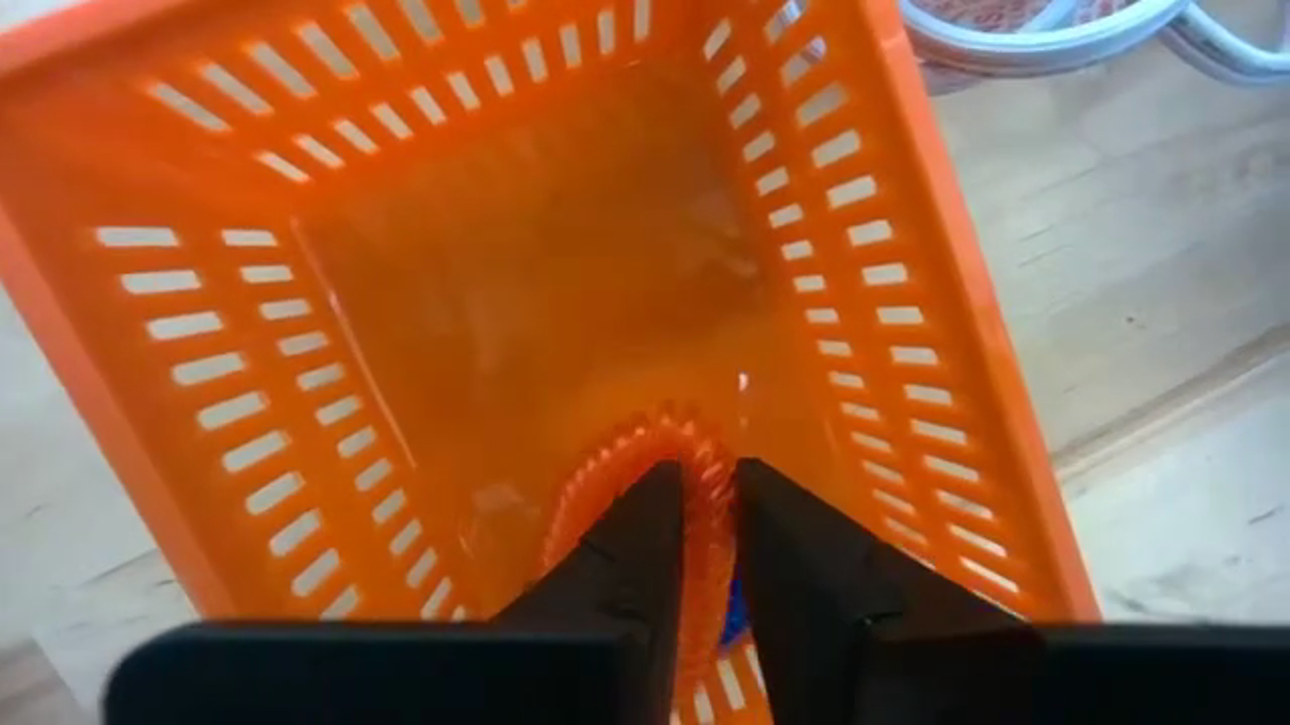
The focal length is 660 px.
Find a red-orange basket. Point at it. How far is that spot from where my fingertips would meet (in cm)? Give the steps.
Where the fingertips would meet: pixel (711, 483), depth: about 11.0 cm
Red-orange basket: pixel (244, 383), depth: about 10.1 cm
Ahead = object depth - fingertip depth = 10.1 - 11.0 = -0.9 cm
Right of the fingertips: about -7.4 cm
Down from the fingertips: about -1.7 cm
Total distance = sqrt(ahead^2 + right^2 + down^2) = sqrt((-0.9)^2 + (-7.4)^2 + (-1.7)^2) = 7.6 cm
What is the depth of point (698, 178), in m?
0.13
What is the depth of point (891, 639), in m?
0.05
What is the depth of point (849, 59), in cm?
8.6
